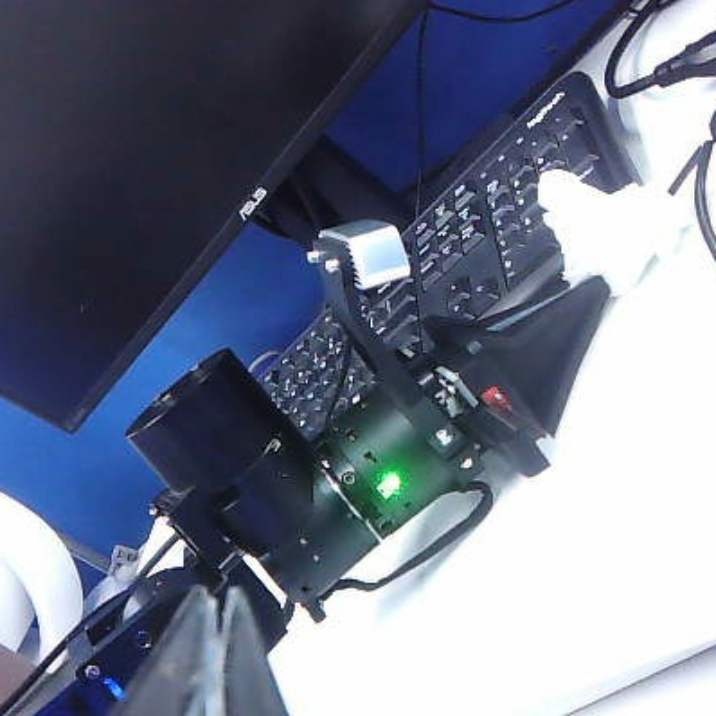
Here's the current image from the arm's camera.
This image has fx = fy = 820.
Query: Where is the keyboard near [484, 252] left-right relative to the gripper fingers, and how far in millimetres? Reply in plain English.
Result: 115mm to the right to line up with the keyboard near [484, 252].
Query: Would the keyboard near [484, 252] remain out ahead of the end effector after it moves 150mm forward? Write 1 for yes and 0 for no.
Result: 1
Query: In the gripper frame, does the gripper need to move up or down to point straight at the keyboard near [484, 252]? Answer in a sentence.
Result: In gripper coordinates, the vertical direction toward the keyboard near [484, 252] is down.
